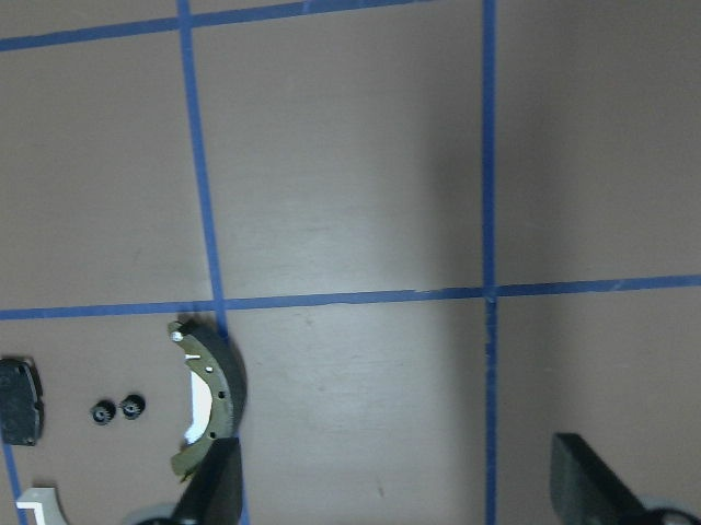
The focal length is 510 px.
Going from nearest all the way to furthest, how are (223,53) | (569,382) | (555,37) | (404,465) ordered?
(555,37)
(223,53)
(569,382)
(404,465)

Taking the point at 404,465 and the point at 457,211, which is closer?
the point at 457,211

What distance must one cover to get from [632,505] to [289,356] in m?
0.374

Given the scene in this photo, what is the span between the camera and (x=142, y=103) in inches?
16.75

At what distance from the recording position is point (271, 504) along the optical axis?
19.64 inches

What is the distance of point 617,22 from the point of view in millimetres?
379

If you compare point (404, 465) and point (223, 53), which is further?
point (404, 465)

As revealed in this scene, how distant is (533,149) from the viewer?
404 millimetres

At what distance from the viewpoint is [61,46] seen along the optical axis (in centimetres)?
42.2

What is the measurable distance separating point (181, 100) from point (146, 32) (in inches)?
2.33

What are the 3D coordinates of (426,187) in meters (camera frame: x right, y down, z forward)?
(0.060, -0.064, 0.418)

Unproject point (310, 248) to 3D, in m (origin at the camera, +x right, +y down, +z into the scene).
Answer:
(-0.037, -0.014, 0.439)

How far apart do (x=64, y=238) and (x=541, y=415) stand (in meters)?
0.457

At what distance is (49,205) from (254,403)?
0.257 meters

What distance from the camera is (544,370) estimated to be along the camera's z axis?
443 millimetres

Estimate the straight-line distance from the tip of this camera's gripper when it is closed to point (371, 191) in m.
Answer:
0.289

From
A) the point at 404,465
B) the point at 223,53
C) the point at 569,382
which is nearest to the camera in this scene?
the point at 223,53

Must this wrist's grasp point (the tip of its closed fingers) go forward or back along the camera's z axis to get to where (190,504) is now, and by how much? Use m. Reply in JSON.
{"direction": "back", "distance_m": 0.049}

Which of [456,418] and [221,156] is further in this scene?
[456,418]

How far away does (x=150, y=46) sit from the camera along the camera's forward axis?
415 mm

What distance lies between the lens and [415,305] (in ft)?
1.447

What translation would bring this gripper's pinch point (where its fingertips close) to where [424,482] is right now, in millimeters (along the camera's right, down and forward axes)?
(54, 148, 317)

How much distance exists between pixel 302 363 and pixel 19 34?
370 mm

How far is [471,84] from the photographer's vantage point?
1.306ft

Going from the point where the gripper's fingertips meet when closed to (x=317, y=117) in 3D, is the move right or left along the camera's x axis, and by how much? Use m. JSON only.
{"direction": "left", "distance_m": 0.042}

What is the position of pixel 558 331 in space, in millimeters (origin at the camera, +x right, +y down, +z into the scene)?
(175, 58, 434)

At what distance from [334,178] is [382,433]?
0.237m
